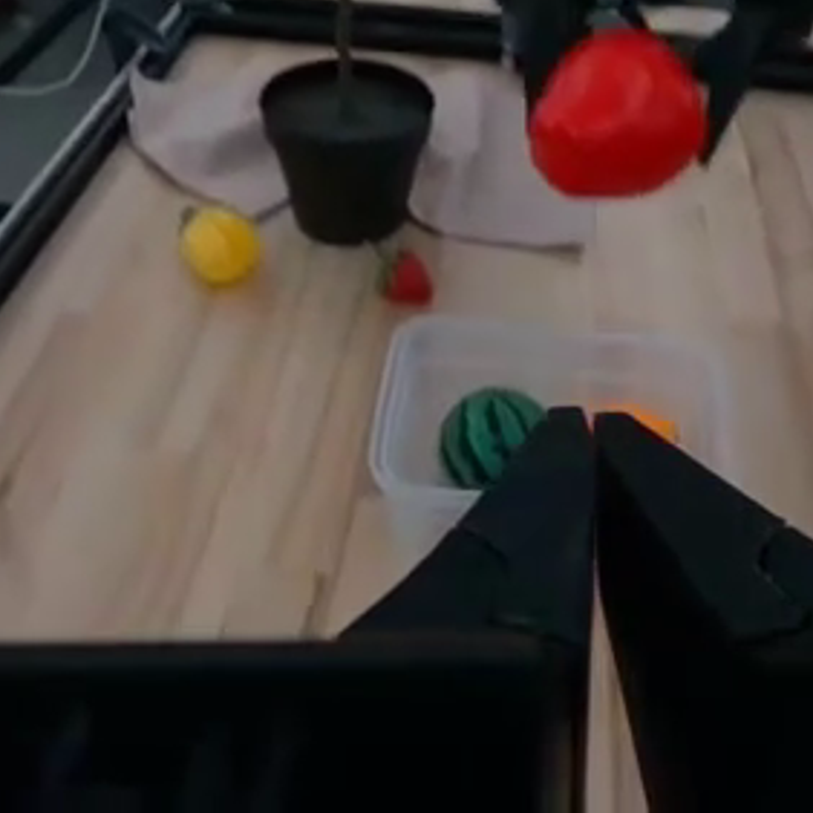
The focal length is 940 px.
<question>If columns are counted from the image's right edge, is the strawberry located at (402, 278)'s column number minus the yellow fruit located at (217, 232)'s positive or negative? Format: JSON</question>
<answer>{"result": "negative"}</answer>
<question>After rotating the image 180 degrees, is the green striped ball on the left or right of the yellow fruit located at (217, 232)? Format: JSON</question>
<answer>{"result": "left"}</answer>
